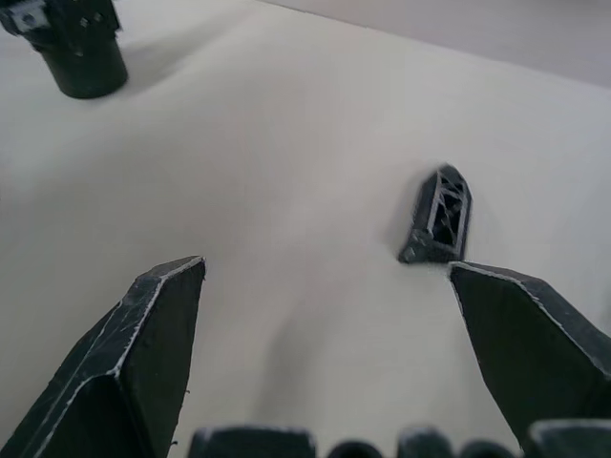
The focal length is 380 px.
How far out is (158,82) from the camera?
259mm

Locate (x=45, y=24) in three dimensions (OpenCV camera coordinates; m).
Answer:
(-0.154, -0.121, 0.213)

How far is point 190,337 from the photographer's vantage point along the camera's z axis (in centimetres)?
9.0

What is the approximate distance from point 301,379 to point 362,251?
64mm

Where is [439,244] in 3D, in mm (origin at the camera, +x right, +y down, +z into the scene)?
(58, 6, 164)

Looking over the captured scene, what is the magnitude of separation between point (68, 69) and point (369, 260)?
0.225 metres

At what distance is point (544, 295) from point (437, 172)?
0.126 meters

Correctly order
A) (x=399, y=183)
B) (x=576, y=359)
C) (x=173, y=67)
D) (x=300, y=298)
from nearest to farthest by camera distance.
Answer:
(x=576, y=359), (x=300, y=298), (x=399, y=183), (x=173, y=67)

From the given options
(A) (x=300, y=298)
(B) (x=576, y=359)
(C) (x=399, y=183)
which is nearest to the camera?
(B) (x=576, y=359)

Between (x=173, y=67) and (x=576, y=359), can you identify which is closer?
(x=576, y=359)

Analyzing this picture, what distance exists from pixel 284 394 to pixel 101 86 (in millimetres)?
233

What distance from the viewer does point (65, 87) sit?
0.244 metres

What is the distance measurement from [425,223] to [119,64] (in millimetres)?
230

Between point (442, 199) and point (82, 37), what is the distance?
0.232 m

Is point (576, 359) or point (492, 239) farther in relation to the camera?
point (492, 239)

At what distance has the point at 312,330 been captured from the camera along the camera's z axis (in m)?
0.147

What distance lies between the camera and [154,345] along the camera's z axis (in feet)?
0.215

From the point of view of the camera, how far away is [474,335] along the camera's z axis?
0.297 feet

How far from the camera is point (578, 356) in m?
0.060

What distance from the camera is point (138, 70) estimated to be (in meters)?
0.269

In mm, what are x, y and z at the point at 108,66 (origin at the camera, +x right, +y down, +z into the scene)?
(-133, -110, 244)

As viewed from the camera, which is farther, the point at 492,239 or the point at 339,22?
the point at 339,22

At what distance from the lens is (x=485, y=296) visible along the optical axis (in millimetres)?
85
